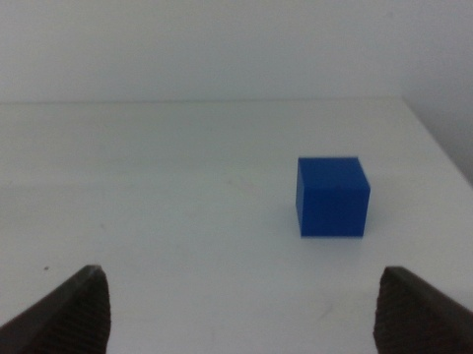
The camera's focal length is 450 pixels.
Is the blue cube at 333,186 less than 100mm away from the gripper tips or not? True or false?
false

